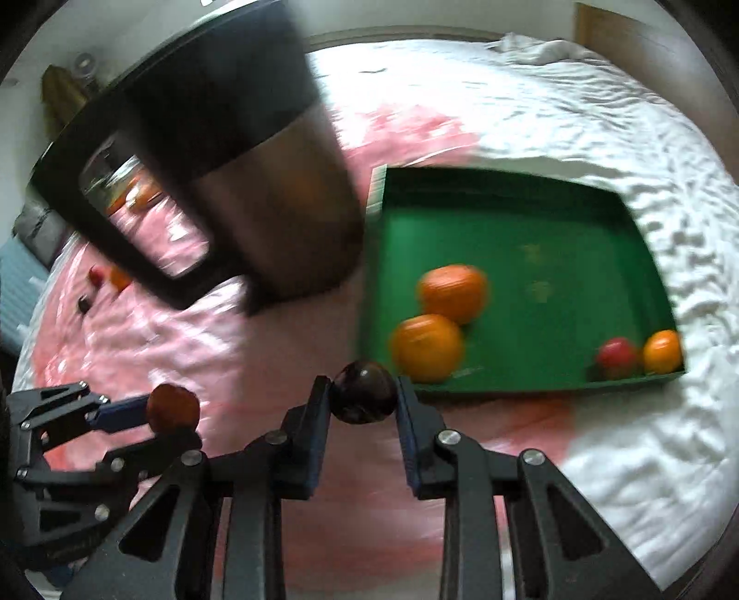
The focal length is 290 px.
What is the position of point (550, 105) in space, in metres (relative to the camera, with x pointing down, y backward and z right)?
(-0.421, -0.374, 0.390)

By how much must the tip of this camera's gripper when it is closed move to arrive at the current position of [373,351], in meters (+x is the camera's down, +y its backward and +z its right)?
(-0.006, -0.073, 0.007)

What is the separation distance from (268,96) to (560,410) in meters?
0.26

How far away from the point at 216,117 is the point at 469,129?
0.36 metres

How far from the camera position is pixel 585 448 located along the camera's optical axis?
0.13 metres

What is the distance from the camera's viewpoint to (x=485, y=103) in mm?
386

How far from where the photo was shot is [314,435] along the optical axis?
0.08m

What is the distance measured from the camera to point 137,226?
343mm

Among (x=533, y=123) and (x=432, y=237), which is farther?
(x=533, y=123)

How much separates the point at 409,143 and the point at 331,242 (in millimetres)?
192

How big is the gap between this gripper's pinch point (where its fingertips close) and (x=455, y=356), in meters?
0.07

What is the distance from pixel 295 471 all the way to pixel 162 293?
14.6 centimetres

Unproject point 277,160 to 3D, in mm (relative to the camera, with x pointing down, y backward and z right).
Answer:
(-83, -139, -47)

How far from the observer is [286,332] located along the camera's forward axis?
0.738 ft

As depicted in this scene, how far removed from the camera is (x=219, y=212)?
15.2 centimetres

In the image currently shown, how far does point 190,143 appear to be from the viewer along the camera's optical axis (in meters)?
0.10

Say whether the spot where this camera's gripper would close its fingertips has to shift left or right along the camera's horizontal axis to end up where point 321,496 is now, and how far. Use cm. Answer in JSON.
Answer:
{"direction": "left", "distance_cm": 2.5}

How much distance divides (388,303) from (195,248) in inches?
9.18

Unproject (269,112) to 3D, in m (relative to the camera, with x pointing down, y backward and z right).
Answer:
(-0.100, -0.114, -0.047)

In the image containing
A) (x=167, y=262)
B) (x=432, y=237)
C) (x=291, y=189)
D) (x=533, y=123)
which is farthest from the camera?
(x=533, y=123)

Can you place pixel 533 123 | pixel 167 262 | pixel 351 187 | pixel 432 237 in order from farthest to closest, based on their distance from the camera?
pixel 533 123 → pixel 167 262 → pixel 432 237 → pixel 351 187

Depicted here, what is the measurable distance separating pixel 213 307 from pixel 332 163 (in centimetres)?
17.0

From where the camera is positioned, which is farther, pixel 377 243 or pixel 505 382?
pixel 377 243

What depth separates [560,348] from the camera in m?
0.18

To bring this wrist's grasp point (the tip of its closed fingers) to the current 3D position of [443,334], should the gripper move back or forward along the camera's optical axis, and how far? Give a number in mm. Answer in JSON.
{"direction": "forward", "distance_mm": 40}

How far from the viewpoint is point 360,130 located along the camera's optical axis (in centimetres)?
32.7

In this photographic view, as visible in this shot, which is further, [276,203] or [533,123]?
[533,123]
